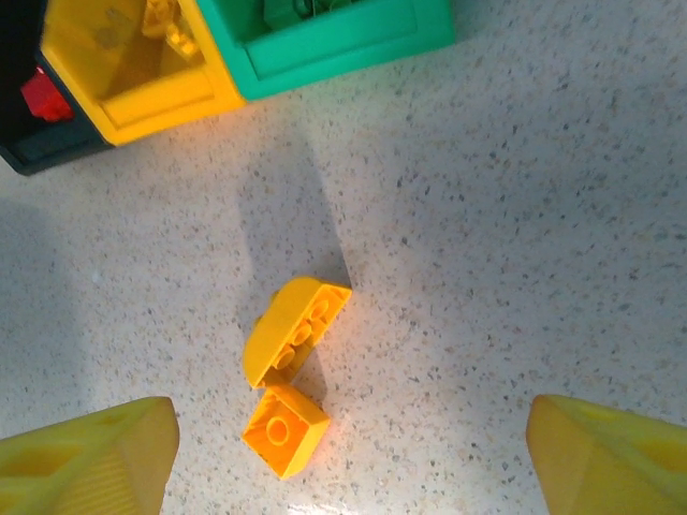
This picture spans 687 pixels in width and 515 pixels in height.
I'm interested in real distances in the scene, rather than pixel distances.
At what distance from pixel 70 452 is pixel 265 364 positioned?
136 millimetres

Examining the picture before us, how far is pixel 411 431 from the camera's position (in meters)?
0.198

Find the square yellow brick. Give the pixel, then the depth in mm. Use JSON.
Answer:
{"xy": [284, 428], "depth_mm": 206}

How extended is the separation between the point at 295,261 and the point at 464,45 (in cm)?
14.7

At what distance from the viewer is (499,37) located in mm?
210

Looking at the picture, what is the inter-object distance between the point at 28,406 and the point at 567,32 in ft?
1.485

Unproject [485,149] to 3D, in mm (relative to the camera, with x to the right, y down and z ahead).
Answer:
(68, -55, 204)

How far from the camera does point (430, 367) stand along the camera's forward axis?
0.199m

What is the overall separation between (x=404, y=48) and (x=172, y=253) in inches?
7.88

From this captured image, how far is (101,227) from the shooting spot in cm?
33.6

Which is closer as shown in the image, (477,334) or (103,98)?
(477,334)

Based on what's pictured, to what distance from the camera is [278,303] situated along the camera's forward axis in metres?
0.206

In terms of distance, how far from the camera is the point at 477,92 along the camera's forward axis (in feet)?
0.692

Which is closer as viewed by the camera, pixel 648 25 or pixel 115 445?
pixel 115 445

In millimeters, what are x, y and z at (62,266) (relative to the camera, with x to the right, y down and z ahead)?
(-239, 4, 352)

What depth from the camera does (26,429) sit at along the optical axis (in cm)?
33.6

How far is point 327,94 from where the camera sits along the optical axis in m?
0.253

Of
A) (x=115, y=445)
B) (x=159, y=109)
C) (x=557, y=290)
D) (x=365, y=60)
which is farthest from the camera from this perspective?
(x=159, y=109)
